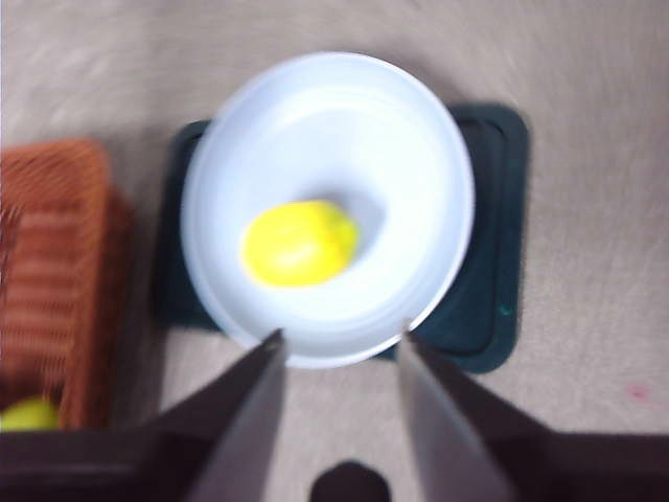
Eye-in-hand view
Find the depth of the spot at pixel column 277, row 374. The camera is 4.4 inches from the spot at pixel column 277, row 374.
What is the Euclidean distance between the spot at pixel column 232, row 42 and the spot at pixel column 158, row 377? It comes to 10.5 inches.
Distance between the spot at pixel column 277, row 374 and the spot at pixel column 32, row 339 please Roughly 15.6 inches in a straight line.
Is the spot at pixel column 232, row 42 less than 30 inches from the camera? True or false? true
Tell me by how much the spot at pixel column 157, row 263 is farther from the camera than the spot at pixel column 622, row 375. Just about 4.7 inches.
